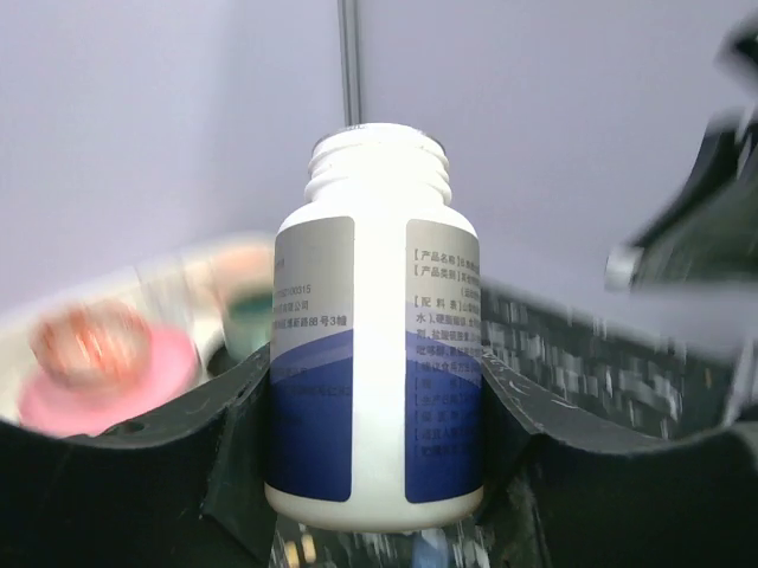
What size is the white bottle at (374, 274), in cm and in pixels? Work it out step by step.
Actual span ≈ 8.3 cm
Edge pixels: (374, 124), (374, 531)
Apparent span = 531 - 124 = 407 px
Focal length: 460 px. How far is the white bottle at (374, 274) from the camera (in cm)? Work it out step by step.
Depth = focal length * actual span / apparent span = 460 * 8.3 / 407 = 9.4 cm
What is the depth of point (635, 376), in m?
0.601
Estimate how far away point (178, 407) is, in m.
0.086
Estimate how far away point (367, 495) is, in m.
0.083
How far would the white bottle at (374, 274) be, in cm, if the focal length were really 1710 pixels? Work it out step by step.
Depth = focal length * actual span / apparent span = 1710 * 8.3 / 407 = 34.9 cm
